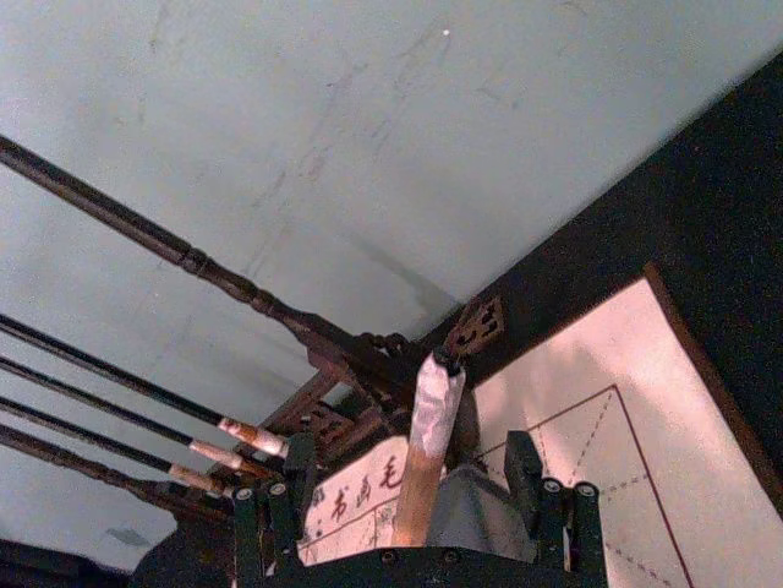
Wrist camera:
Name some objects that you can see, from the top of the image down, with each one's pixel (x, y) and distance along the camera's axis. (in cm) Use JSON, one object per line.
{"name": "white calligraphy practice sheet", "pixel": [614, 401], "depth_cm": 24.6}
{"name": "gray plastic object", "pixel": [471, 511], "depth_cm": 20.6}

